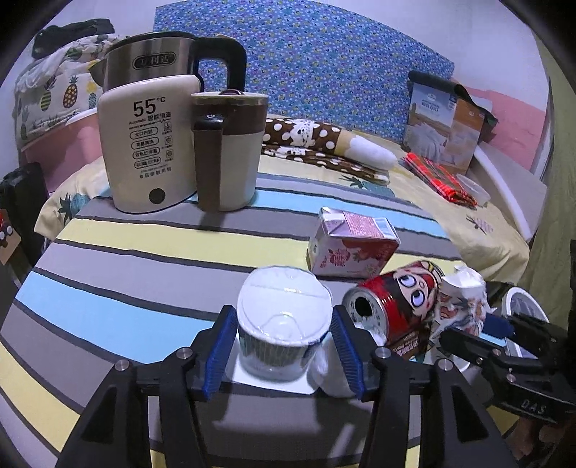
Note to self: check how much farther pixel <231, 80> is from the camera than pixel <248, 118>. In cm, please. Approximately 4.2 centimetres
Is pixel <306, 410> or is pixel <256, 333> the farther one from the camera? Pixel <306, 410>
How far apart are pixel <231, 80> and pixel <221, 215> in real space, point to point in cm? Approximately 18.9 centimetres
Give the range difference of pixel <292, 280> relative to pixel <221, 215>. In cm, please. Approximately -13.2 centimetres
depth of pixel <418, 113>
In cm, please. Approximately 94.1 centimetres
